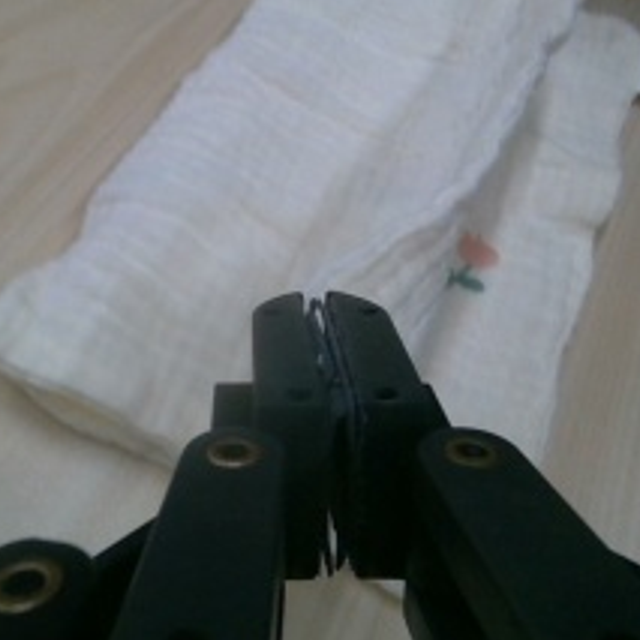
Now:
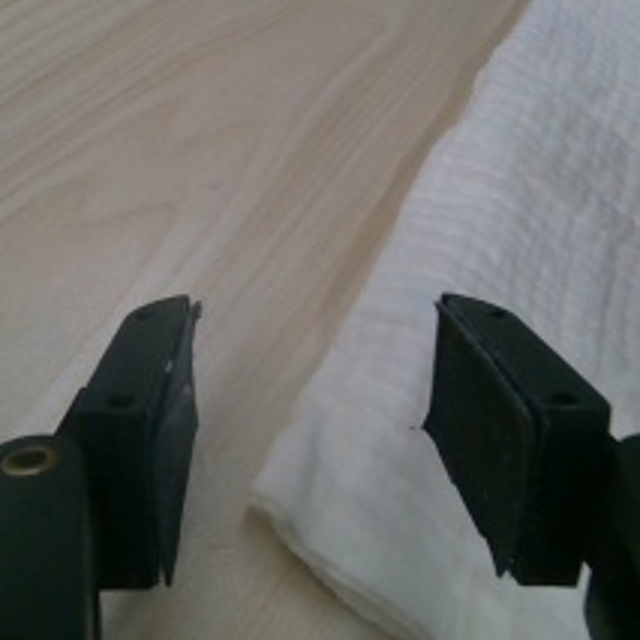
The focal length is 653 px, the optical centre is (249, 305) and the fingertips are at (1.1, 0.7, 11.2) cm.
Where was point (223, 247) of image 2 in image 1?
[37, 164]
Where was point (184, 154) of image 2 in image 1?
[7, 98]
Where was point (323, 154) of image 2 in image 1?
[124, 88]
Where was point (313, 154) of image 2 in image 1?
[117, 89]
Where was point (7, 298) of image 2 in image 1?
out of view
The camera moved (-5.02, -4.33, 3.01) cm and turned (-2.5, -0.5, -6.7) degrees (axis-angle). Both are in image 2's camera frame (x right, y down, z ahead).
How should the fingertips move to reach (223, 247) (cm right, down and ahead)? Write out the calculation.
Match in image 1: (37, 164)
Lens distortion: small
Without the rotation = (37, 164) rotated by (2.5, 0.5, 6.7) degrees = (61, 111)
Parallax in x = 61 - 223 = -162 px
Pixels from centre = 61 - 249 = -188 px
Depth = (focal length * move right - pixels from centre * move ahead) / parallax = (653 * (-5.02) - (-188) * 3.01) / (-162) = (-3278.06 - (-565.88)) / (-162) = -2712.18 / (-162) = 16.7 cm
Right of the camera = (x - centre x) * depth / focal length = (223 - 249) * 16.7 / 653 = -0.7 cm
Down from the camera = (y - centre y) * depth / focal length = (247 - 305) * 16.7 / 653 = -1.5 cm
Offset = (right, down, depth) - fingertips = (-0.7, -1.5, 16.7) - (1.1, 0.7, 11.2) = (-1.8, -2.2, 5.5) cm
Would closing now pinch that exact spot? no
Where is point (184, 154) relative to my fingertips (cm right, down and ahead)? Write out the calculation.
Match in image 1: (7, 98)
Lens distortion: small
Without the rotation = (7, 98) rotated by (2.5, 0.5, 6.7) degrees = (37, 40)
Parallax in x = 37 - 184 = -147 px
Pixels from centre = 37 - 249 = -212 px
Depth = (focal length * move right - pixels from centre * move ahead) / parallax = (653 * (-5.02) - (-212) * 3.01) / (-147) = (-3278.06 - (-638.12)) / (-147) = -2639.94 / (-147) = 18.0 cm
Right of the camera = (x - centre x) * depth / focal length = (184 - 249) * 18.0 / 653 = -1.8 cm
Down from the camera = (y - centre y) * depth / focal length = (154 - 305) * 18.0 / 653 = -4.2 cm
Offset = (right, down, depth) - fingertips = (-1.8, -4.2, 18.0) - (1.1, 0.7, 11.2) = (-2.9, -4.9, 6.8) cm
Would closing now pinch that exact spot? no
